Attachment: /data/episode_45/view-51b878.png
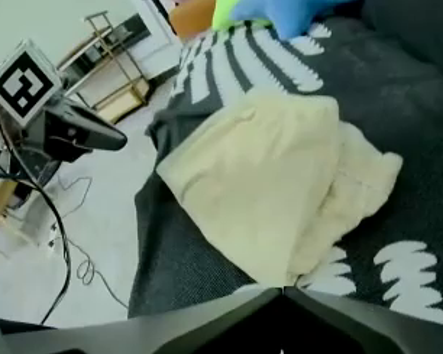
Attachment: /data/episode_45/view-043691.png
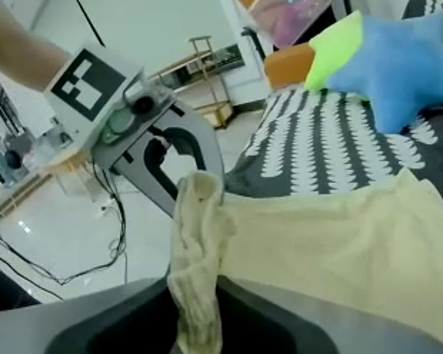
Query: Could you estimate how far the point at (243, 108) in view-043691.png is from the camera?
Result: 192.7 centimetres
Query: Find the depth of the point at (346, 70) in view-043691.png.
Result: 47.4 centimetres
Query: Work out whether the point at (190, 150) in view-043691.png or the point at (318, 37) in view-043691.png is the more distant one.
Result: the point at (318, 37) in view-043691.png
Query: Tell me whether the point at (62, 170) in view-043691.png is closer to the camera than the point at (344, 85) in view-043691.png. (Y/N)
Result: N
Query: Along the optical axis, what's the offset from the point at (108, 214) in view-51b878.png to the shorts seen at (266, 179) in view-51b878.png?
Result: -91.8 centimetres
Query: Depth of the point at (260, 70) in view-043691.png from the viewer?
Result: 168.4 centimetres
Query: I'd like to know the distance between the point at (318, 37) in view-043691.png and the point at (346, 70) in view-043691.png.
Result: 29.6 centimetres
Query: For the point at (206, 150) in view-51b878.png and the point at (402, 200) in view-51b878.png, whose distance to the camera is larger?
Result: the point at (206, 150) in view-51b878.png
